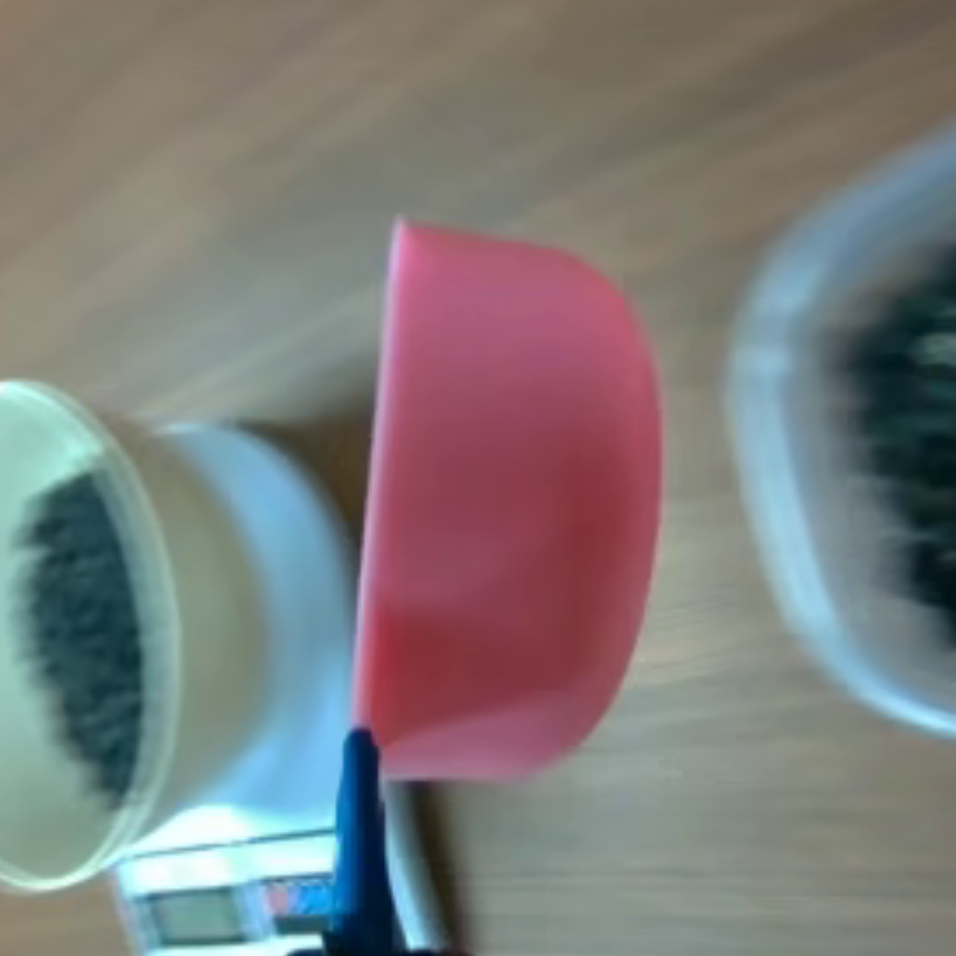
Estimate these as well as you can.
How far away does the pink scoop sit from the point where this was shot? Answer: 0.128 meters
How far away does the scale at pixel (225, 887) sit from the point where this was shot? Answer: 0.440 meters
how long is the pink scoop Answer: 0.063 meters
I'd like to know the width of the pink scoop. Answer: 0.034 meters
